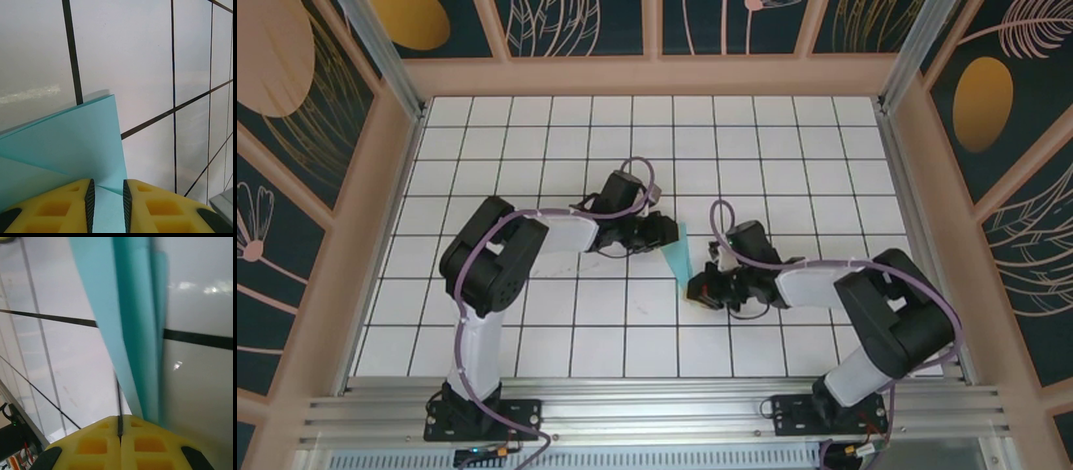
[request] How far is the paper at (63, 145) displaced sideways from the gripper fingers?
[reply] I'd say 2.0 cm to the left.
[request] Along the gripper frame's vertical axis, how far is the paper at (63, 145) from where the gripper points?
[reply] 2.4 cm up in the tool frame.
